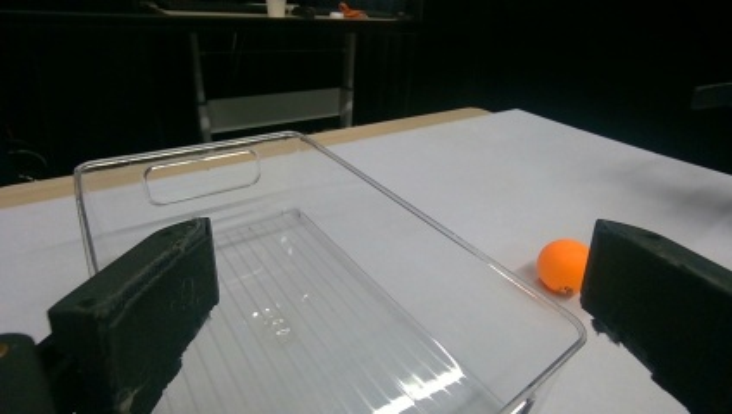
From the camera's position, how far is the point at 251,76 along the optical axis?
67.71 inches

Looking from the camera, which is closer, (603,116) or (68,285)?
(68,285)

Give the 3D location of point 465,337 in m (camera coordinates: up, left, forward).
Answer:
(-0.077, -0.059, 0.221)

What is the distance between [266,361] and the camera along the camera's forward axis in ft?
0.71

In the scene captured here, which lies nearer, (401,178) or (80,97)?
(401,178)

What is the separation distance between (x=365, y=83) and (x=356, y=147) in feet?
5.34

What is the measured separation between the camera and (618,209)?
0.41 metres

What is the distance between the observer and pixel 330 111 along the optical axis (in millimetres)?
2025

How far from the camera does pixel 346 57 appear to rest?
6.138 feet

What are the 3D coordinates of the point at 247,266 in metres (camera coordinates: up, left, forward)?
(-0.045, 0.091, 0.286)

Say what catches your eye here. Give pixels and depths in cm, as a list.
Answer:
- tray [346,285]: 27.7 cm
- ball [563,264]: 26.9 cm

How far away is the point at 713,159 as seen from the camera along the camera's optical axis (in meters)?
0.58

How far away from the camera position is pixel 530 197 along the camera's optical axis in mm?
423

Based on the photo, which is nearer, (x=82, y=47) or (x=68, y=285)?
(x=68, y=285)

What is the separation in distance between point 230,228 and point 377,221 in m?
0.14

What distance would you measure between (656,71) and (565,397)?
2.187 feet

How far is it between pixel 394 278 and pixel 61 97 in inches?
51.89

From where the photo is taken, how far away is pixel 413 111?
5.062 feet
